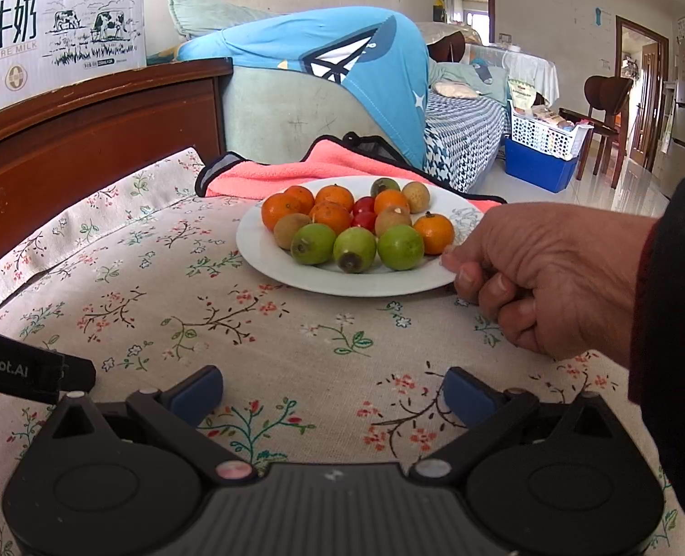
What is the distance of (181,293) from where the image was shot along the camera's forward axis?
0.210 metres

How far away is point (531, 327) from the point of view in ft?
0.508

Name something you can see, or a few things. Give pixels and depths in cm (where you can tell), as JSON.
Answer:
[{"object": "white plate", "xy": [265, 253], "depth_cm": 23.1}, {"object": "milk carton box", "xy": [56, 35]}]

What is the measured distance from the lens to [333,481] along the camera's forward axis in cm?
5.1

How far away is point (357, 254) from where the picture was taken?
211mm

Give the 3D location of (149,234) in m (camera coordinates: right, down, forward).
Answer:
(-0.189, -0.045, 0.294)

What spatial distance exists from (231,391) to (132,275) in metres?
0.151

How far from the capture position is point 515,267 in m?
0.146

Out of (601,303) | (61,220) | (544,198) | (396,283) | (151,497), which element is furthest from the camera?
(544,198)

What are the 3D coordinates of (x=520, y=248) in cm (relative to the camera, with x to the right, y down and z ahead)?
(8.3, -1.4, 14.1)

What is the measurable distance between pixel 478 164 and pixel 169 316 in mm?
1016

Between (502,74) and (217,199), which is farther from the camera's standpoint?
(502,74)

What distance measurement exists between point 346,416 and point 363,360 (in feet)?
0.110

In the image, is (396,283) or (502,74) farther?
(502,74)

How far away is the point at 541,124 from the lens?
132.0cm

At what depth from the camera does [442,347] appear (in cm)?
17.4

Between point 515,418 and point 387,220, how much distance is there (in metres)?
0.188

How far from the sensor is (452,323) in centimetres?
19.1
